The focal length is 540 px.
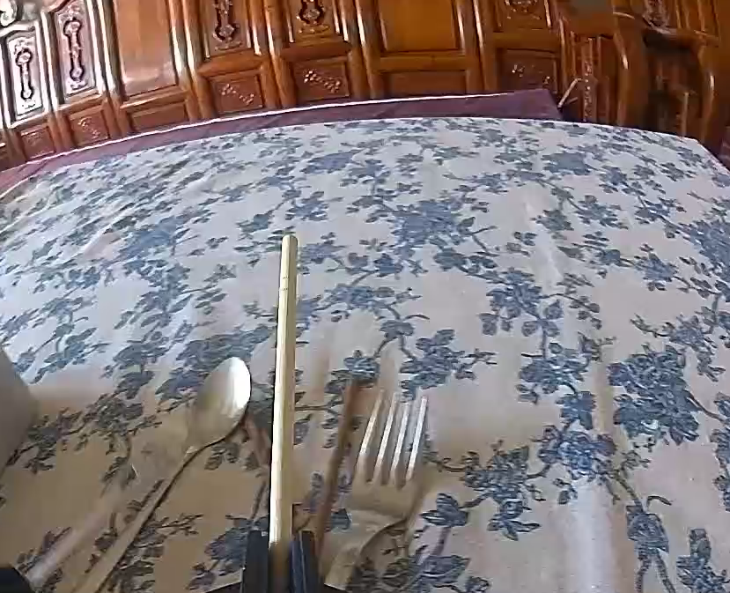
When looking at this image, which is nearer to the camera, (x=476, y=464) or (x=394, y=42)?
(x=476, y=464)

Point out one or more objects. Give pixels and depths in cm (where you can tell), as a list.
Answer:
- fork [390,448]: 22.3 cm
- blue floral tablecloth [636,441]: 21.4 cm
- pale chopstick [283,387]
- plain spoon [214,402]: 25.5 cm

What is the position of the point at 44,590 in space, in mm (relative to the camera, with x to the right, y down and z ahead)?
(-131, 117, 170)

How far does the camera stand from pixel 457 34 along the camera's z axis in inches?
45.00

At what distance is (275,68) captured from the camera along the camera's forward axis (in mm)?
1256

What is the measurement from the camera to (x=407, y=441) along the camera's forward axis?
0.739 feet

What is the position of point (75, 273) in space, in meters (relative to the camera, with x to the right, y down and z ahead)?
(-0.233, -0.027, 0.400)

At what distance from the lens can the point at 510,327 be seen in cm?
28.7

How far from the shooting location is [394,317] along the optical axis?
0.30m

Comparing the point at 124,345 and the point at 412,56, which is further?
the point at 412,56

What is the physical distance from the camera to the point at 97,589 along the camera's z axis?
17.2 cm

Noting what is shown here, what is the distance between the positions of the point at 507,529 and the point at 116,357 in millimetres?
240

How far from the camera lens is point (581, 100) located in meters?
0.95

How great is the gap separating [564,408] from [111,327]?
27.9 centimetres

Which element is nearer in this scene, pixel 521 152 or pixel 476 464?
pixel 476 464

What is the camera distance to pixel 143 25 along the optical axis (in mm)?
1271

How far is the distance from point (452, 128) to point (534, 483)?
18.76 inches

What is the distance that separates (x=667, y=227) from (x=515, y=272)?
0.509ft
